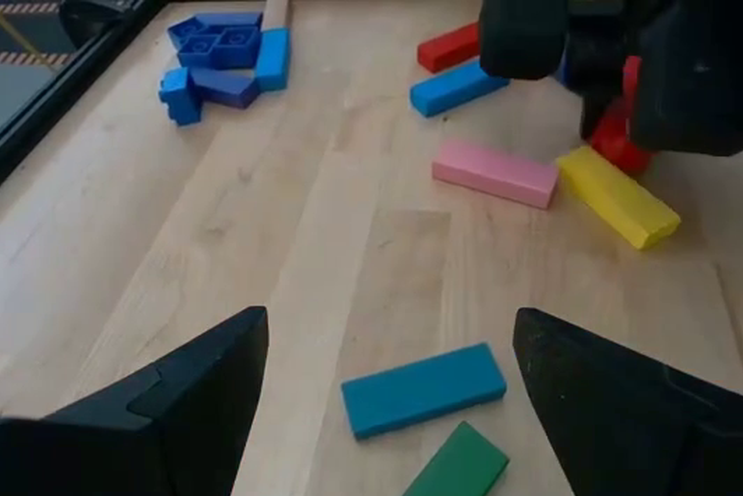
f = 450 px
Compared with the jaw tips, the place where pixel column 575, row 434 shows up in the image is lower.
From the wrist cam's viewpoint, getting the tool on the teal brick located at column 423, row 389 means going down.
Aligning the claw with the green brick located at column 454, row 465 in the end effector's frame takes 1.3 in right and 3.5 in down.
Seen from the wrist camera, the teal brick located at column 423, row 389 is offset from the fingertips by 0.9 in right.
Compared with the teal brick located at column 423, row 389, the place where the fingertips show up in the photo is higher.
